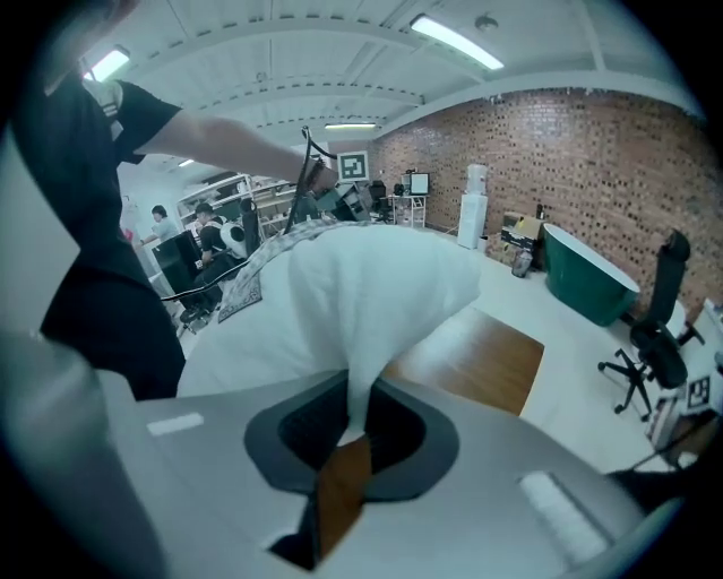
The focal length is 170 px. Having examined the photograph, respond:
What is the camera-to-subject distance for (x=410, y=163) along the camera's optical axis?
3.405 metres

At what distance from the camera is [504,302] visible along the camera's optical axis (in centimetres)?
142.0

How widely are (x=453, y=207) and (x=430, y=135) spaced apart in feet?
5.264

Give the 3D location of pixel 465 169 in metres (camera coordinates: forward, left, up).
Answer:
(2.344, -1.808, 2.078)

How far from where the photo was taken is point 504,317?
1276 mm

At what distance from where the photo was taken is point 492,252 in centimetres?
211.2

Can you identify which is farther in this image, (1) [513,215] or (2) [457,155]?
(2) [457,155]

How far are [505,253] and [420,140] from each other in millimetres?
2954

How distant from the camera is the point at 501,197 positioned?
1990 millimetres

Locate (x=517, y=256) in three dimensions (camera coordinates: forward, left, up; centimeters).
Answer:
(171.7, -197.2, 41.0)

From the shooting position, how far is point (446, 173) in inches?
107.44

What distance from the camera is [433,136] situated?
8.401 ft

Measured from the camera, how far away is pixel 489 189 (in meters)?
2.120

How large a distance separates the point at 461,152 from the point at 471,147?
0.724 ft

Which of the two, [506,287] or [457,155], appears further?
[457,155]

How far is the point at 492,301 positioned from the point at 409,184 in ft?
9.554

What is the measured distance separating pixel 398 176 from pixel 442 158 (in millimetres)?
1470

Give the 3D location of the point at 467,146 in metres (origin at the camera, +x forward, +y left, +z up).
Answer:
(2.102, -1.794, 2.395)

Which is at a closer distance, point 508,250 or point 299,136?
point 508,250

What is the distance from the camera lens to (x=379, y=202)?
3.905 meters

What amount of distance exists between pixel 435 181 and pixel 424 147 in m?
0.800
